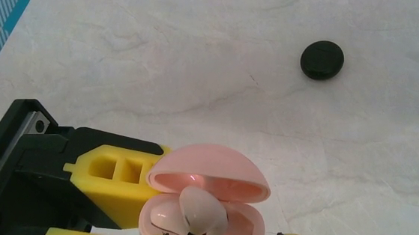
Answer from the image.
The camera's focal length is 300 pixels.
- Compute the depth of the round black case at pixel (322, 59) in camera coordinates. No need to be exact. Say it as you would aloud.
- Thirty-five centimetres
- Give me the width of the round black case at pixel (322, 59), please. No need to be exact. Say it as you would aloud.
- Five centimetres
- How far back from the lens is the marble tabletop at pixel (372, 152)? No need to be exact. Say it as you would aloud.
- Thirty-two centimetres
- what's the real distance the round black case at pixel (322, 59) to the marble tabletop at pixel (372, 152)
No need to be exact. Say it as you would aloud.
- Twelve centimetres
